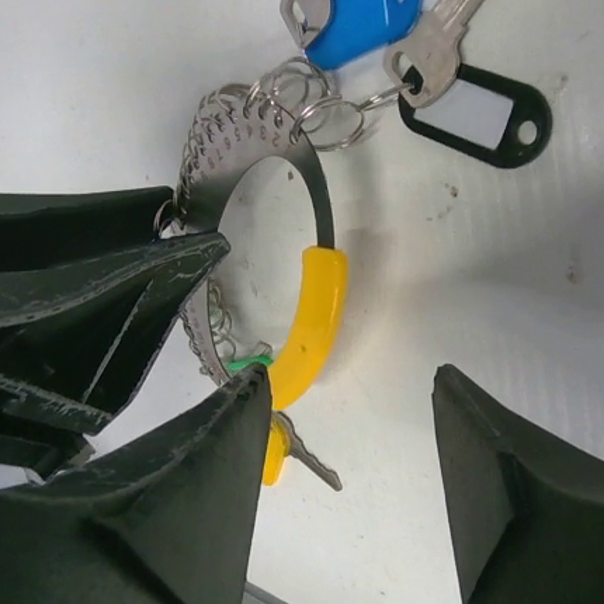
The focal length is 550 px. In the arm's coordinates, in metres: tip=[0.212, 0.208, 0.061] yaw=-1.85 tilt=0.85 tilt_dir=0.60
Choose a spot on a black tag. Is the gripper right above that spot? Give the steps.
Black tag: at (521, 141)
Spot straight below the gripper: (446, 327)
Error right in the picture ≈ 0.020 m
Error up in the picture ≈ 0.061 m
Picture right, in the arm's axes = (cos(yaw), sin(yaw)) = (cos(-1.85), sin(-1.85)) = (-0.276, -0.961)
Picture up, in the arm's axes = (-sin(yaw), cos(yaw)) = (0.961, -0.276)
Move = error right × picture right + error up × picture up = 0.020 × (-0.276, -0.961) + 0.061 × (0.961, -0.276) = (0.053, -0.036) m
New position = tip + move = (0.212, 0.208) + (0.053, -0.036) = (0.265, 0.172) m
Length of the move = √(0.053² + (-0.036)²) = 0.064 m
Lined up (within 0.02 m)? 0.064 ≥ 0.02, so no
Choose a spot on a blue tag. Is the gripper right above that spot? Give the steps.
Blue tag: at (378, 3)
Spot straight below the gripper: (446, 327)
Error right in the picture ≈ -0.027 m
Error up in the picture ≈ 0.097 m
Picture right, in the arm's axes = (cos(yaw), sin(yaw)) = (cos(-1.85), sin(-1.85)) = (-0.276, -0.961)
Picture up, in the arm's axes = (-sin(yaw), cos(yaw)) = (0.961, -0.276)
Move = error right × picture right + error up × picture up = -0.027 × (-0.276, -0.961) + 0.097 × (0.961, -0.276) = (0.101, -0.001) m
New position = tip + move = (0.212, 0.208) + (0.101, -0.001) = (0.313, 0.207) m
Length of the move = √(0.101² + (-0.001)²) = 0.101 m
Lined up (within 0.02 m)? 0.101 ≥ 0.02, so no
